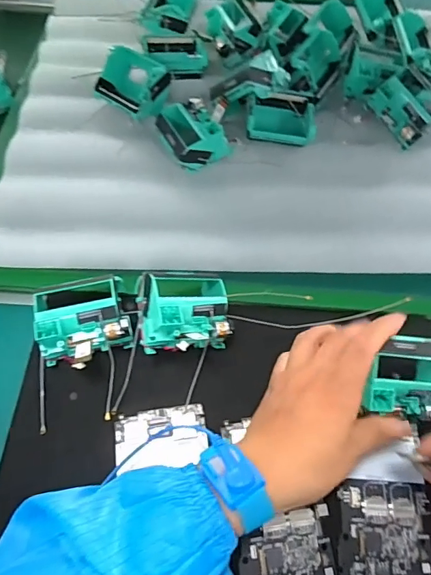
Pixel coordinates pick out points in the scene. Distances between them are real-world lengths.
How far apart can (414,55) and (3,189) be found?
46.6 centimetres

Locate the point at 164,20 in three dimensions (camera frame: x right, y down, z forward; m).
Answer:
(-0.061, -0.318, 0.534)

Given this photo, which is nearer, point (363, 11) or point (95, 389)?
point (95, 389)

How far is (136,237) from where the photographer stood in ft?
1.39

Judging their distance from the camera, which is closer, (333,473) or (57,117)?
(333,473)

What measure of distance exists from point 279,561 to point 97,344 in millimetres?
204

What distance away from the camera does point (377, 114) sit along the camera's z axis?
1.583 feet

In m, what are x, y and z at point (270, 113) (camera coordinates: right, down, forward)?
(0.055, -0.174, 0.448)

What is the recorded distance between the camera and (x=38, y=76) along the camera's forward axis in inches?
20.35

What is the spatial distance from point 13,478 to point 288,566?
200mm

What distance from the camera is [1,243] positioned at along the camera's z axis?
1.352ft

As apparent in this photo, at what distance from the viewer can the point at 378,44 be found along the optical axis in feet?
1.83

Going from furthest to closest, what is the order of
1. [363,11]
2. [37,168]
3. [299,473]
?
[363,11] → [37,168] → [299,473]

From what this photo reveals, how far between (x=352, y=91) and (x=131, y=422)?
0.41 metres

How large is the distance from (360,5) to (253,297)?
43.8 centimetres

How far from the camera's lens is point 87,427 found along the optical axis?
353 millimetres

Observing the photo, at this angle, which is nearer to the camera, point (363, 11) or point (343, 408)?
point (343, 408)

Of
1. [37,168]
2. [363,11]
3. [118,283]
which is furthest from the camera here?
[363,11]

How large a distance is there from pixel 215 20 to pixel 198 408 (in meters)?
0.44

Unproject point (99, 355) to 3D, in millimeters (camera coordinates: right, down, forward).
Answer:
(-92, 54, 372)

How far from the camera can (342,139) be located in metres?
0.49

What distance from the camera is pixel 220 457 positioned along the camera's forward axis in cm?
27.6

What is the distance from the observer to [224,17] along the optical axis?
1.701 feet
